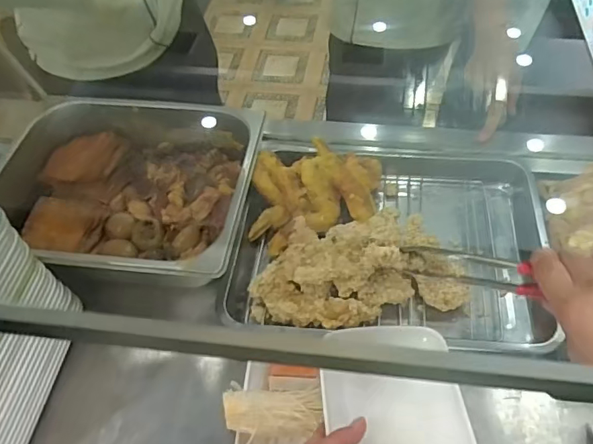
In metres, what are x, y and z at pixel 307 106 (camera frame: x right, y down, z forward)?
(0.049, -0.474, 2.012)

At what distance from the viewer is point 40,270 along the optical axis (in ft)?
1.706

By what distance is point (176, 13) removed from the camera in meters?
0.813

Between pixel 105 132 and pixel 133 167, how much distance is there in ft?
0.226

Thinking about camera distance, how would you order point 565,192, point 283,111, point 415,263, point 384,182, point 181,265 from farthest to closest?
point 283,111 → point 384,182 → point 565,192 → point 181,265 → point 415,263

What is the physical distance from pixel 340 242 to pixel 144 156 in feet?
1.010

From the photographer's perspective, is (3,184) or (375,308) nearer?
(375,308)

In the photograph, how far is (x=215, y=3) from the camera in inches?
93.45

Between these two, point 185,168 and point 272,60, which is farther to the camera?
point 272,60

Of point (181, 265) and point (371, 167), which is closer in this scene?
point (181, 265)

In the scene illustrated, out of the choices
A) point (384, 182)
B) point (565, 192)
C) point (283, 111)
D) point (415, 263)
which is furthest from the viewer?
point (283, 111)

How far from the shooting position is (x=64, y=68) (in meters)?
0.868

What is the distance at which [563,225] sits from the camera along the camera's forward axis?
0.570 meters

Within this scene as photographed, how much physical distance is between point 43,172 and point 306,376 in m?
0.438

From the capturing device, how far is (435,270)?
0.460 m

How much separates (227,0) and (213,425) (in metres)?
2.272

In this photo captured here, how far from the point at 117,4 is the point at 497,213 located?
64.3cm

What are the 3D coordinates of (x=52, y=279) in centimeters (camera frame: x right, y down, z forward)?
(-25.9, 6.1, 53.9)

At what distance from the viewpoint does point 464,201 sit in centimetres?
67.5

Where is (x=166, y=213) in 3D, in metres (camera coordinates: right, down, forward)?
(-0.163, -0.010, 0.628)

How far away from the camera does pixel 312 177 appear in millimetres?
625

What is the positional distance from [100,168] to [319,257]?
32.4 centimetres

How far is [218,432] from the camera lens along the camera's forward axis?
507 mm
